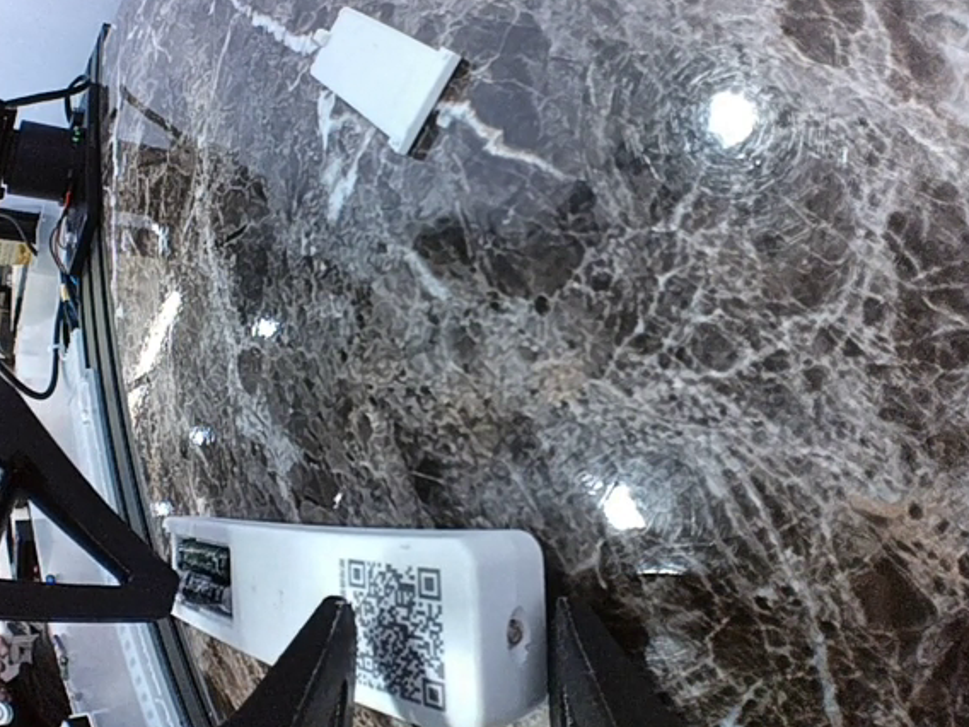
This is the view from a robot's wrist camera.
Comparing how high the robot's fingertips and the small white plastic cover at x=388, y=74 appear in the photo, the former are lower.
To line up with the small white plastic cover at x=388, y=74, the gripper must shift left.
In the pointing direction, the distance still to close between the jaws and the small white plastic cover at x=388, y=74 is 0.09 meters.
